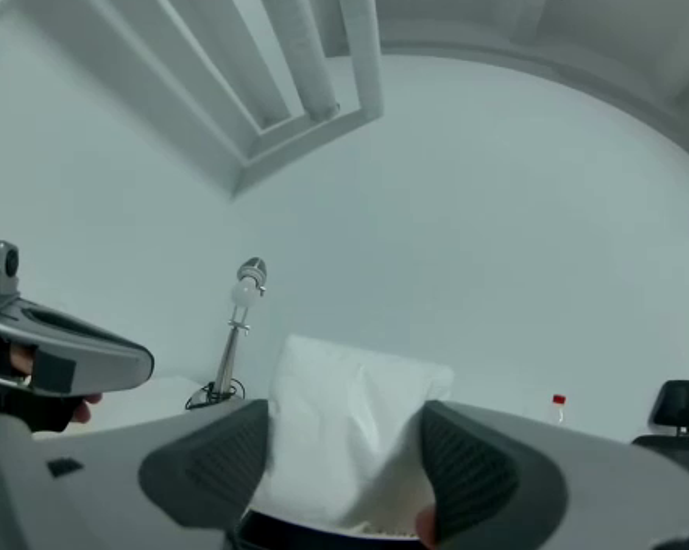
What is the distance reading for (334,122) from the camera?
2.891ft

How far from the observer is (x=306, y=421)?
0.089m

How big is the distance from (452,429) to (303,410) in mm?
60

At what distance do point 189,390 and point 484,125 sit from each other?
4.491 feet

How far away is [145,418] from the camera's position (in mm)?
372

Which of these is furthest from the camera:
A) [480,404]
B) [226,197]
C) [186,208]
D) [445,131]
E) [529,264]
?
[226,197]

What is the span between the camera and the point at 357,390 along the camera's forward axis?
94mm

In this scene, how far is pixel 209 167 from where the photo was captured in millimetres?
745

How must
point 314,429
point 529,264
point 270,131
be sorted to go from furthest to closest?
point 270,131 → point 529,264 → point 314,429

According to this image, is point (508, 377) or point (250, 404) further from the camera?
point (508, 377)

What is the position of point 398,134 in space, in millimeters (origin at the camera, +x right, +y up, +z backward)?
(200, 523, -803)

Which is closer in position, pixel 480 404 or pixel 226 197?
pixel 480 404

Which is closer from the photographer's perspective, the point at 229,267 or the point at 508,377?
the point at 508,377

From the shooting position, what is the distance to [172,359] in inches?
26.14

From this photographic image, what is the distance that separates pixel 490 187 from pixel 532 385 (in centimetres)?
61.5

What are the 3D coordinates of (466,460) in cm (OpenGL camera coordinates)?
(3.8, -5.6, -5.5)

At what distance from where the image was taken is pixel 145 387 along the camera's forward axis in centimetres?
50.0

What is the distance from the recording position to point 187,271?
28.31 inches

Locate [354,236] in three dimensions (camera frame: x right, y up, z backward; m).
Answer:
(0.032, 0.121, -0.728)

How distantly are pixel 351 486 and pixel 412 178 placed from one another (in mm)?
813

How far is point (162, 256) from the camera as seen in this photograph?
617 millimetres

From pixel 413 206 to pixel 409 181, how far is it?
9.7 cm

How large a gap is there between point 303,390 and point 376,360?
0.035 meters
